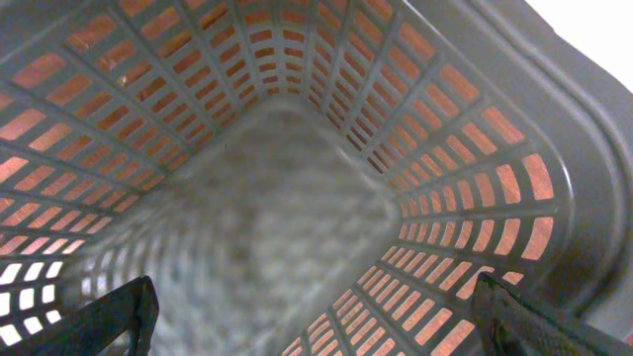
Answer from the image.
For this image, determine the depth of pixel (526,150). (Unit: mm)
Around 175 mm.
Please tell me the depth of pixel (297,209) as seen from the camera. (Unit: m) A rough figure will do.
Around 0.38 m.
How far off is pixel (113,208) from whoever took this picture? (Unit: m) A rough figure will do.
Around 0.34 m.
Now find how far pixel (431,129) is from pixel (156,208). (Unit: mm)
Around 314 mm.
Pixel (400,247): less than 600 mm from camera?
Yes.
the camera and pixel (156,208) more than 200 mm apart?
Yes.
